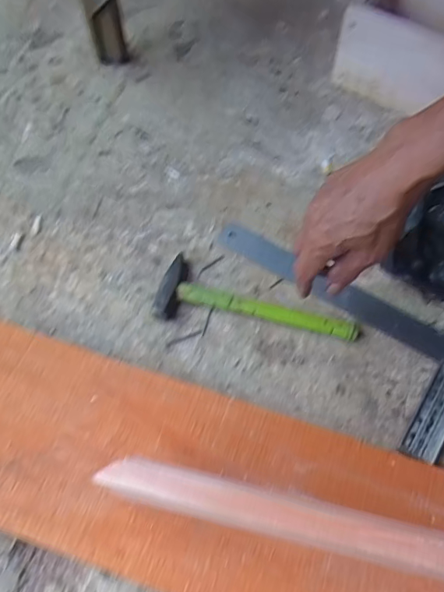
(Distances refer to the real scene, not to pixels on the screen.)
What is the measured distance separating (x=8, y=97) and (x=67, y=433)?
20.67 inches

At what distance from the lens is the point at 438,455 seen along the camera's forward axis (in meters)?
0.480

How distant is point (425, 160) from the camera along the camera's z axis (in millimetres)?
357

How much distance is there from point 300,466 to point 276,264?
25.7cm

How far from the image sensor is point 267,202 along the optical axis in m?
0.660

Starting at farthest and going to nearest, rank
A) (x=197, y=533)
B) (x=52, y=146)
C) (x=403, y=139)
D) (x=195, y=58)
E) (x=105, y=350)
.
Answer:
(x=195, y=58) > (x=52, y=146) > (x=105, y=350) > (x=197, y=533) > (x=403, y=139)

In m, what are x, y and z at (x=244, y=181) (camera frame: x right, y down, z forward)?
(0.033, -0.153, 0.674)

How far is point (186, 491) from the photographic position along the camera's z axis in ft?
1.122

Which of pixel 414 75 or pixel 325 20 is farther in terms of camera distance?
pixel 325 20

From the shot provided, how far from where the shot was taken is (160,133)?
2.354ft

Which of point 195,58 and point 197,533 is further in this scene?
point 195,58

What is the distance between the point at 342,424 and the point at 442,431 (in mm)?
108

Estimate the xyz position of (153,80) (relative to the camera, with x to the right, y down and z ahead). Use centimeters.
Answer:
(-10.1, -31.8, 76.4)

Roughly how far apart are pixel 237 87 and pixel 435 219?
1.240 ft

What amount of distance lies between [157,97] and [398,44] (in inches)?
13.36

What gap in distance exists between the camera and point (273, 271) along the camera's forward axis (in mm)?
601

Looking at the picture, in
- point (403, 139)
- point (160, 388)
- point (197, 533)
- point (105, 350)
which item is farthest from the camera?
point (105, 350)

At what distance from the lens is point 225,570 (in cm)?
40.9

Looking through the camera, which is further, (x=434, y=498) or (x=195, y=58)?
(x=195, y=58)

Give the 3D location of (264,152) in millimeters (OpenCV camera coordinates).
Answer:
(61, -199, 698)

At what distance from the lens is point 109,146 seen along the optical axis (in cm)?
70.7

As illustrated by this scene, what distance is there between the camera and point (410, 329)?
555 millimetres

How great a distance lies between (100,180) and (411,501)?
55.2 centimetres
